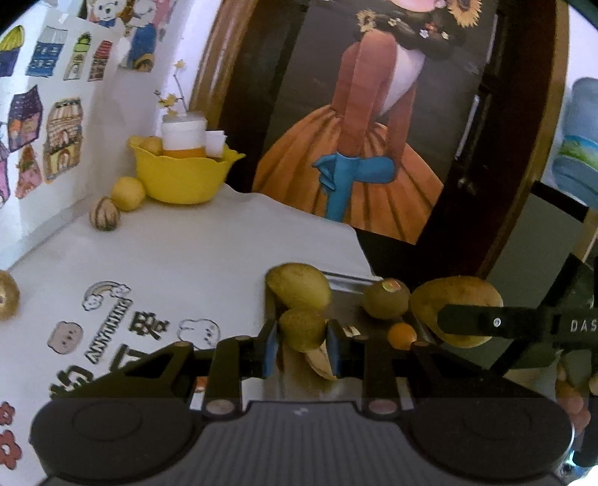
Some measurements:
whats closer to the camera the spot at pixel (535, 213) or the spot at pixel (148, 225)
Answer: the spot at pixel (148, 225)
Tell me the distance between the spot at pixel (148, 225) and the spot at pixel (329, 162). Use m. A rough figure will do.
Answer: 0.58 metres
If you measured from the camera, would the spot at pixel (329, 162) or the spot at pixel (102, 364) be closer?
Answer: the spot at pixel (102, 364)
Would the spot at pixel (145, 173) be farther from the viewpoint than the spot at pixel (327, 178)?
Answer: no
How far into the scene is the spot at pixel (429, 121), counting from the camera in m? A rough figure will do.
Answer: 0.72 metres
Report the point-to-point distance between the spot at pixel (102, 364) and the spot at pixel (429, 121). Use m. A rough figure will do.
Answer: 0.94 metres
